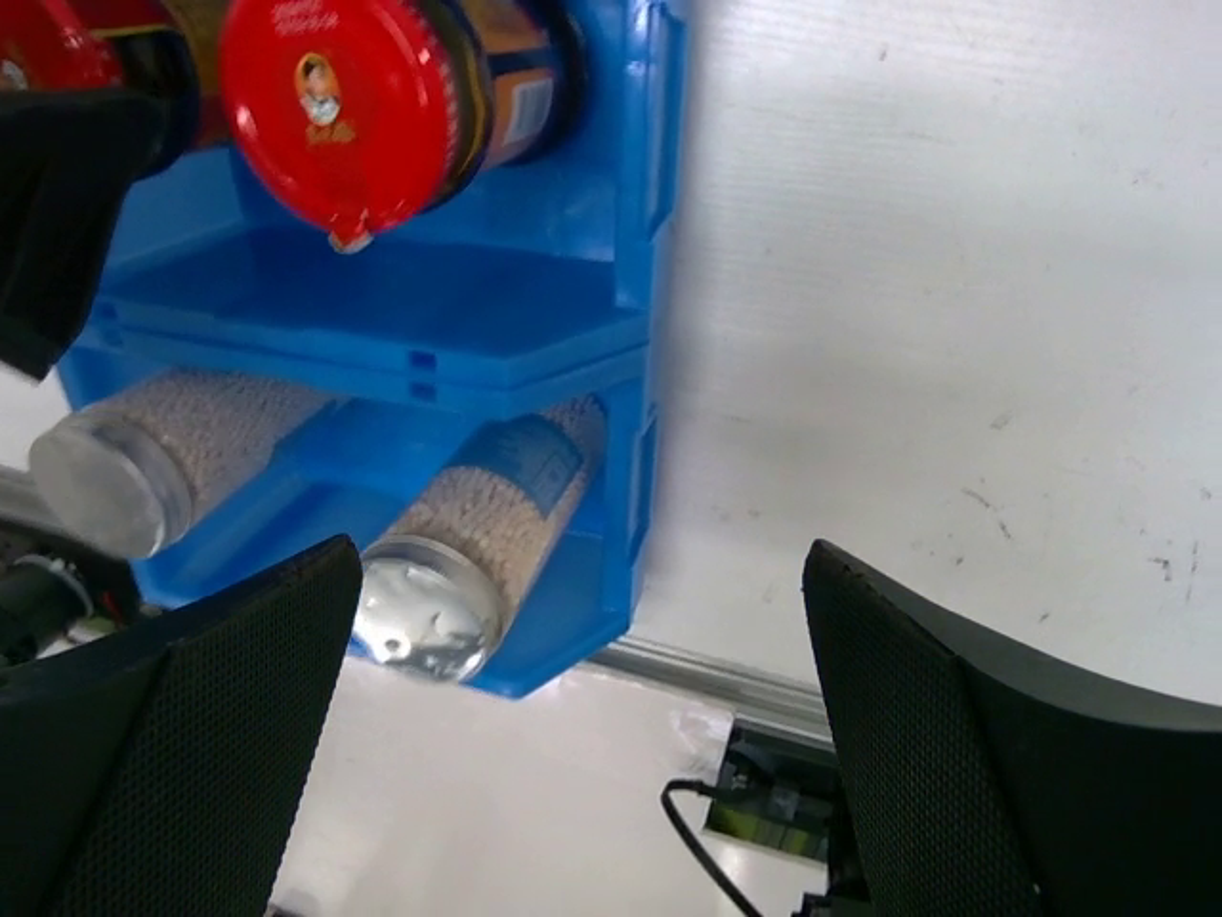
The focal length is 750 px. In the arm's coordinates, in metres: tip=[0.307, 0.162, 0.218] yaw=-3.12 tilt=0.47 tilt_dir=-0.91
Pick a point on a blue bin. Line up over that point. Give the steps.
Blue bin: at (516, 300)
Going straight down, the gripper lands at: (737, 280)
Offset right in the picture ≈ -0.077 m
Offset up in the picture ≈ 0.001 m
Picture right, in the arm's axes = (cos(yaw), sin(yaw)) = (cos(-3.12), sin(-3.12)) = (-1.000, -0.022)
Picture up, in the arm's axes = (-sin(yaw), cos(yaw)) = (0.022, -1.000)
Move = offset right × picture right + offset up × picture up = -0.077 × (-1.000, -0.022) + 0.001 × (0.022, -1.000) = (0.077, 0.001) m
New position = tip + move = (0.307, 0.162) + (0.077, 0.001) = (0.384, 0.163) m
Length of the move = √(0.077² + 0.001²) = 0.077 m
Lined up before the move (within 0.02 m)? 0.077 ≥ 0.02, so no
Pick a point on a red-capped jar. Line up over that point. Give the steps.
Red-capped jar: at (149, 46)
Going straight down, the gripper lands at: (737, 280)
Offset right in the picture ≈ -0.161 m
Offset up in the picture ≈ 0.087 m
Picture right, in the arm's axes = (cos(yaw), sin(yaw)) = (cos(-3.12), sin(-3.12)) = (-1.000, -0.022)
Picture up, in the arm's axes = (-sin(yaw), cos(yaw)) = (0.022, -1.000)
Move = offset right × picture right + offset up × picture up = -0.161 × (-1.000, -0.022) + 0.087 × (0.022, -1.000) = (0.163, -0.083) m
New position = tip + move = (0.307, 0.162) + (0.163, -0.083) = (0.470, 0.079) m
Length of the move = √(0.163² + (-0.083)²) = 0.183 m
Lined up before the move (within 0.02 m)? 0.183 ≥ 0.02, so no
